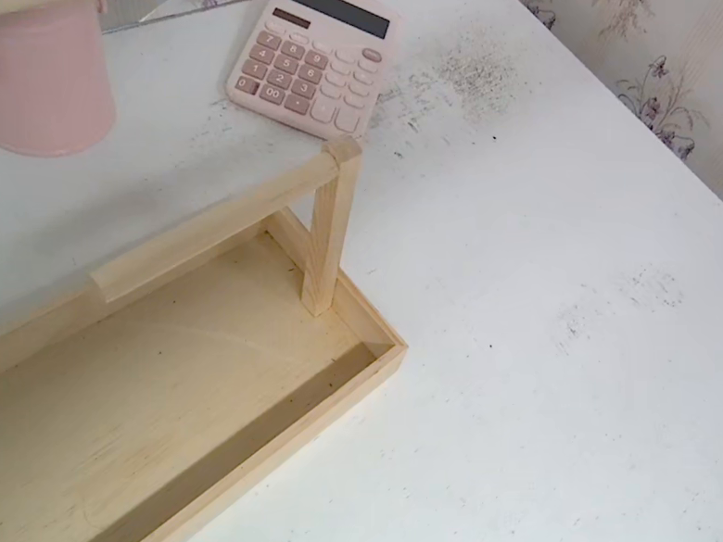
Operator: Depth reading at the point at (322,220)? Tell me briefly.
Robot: Roughly 388mm from the viewpoint.
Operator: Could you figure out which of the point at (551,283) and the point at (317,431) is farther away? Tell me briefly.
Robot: The point at (551,283) is further away.
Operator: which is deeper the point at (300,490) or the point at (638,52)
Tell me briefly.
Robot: The point at (638,52), it's more distant.
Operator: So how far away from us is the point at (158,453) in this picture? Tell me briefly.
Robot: Estimated at 394mm.
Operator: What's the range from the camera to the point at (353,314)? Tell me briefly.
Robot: I'd say 450mm.
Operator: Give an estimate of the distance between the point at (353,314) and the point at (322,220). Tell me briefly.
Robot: roughly 87mm
